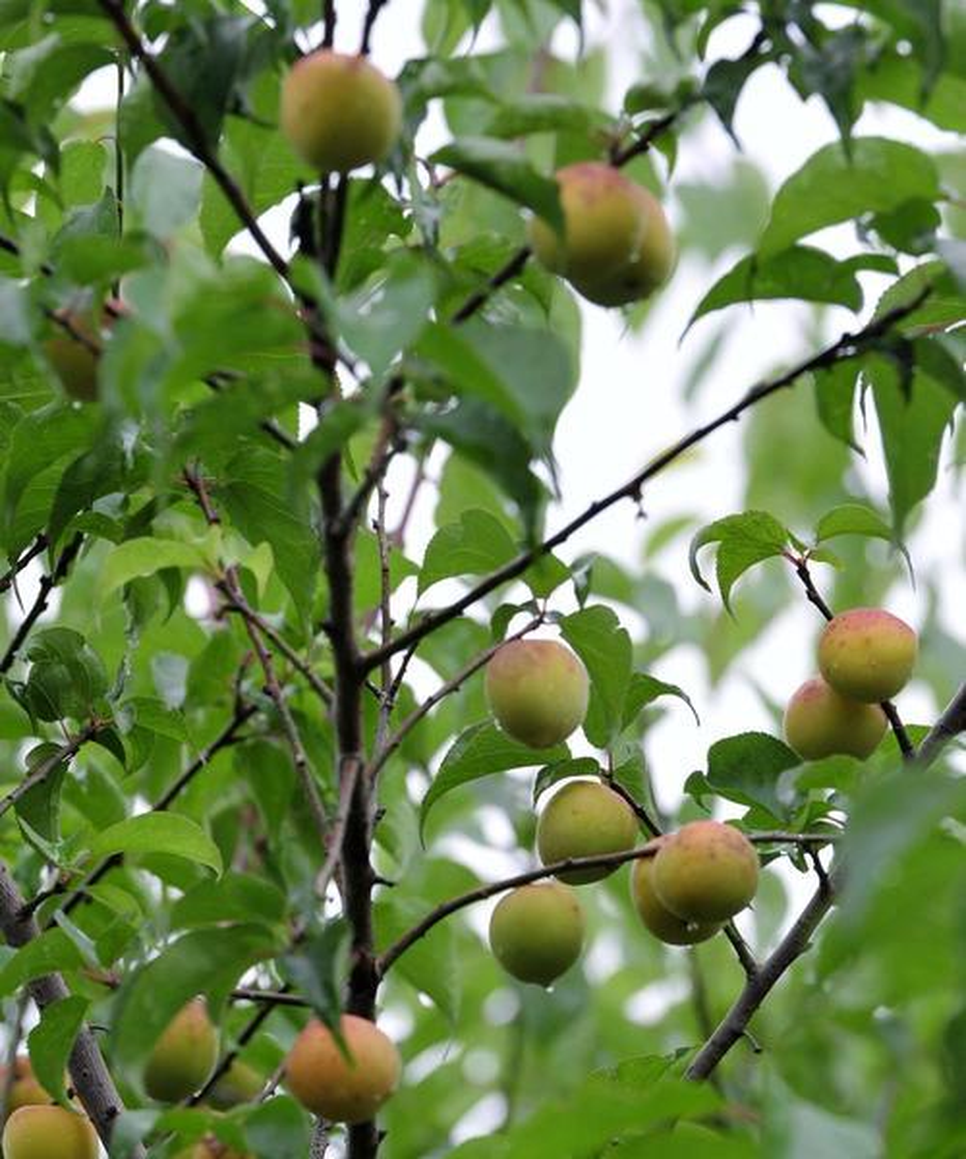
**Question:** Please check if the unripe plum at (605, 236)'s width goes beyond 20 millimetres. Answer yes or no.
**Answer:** yes

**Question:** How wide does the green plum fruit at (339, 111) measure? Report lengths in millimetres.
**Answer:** 37 millimetres

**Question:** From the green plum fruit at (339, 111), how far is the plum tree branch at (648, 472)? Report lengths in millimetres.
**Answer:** 157 millimetres

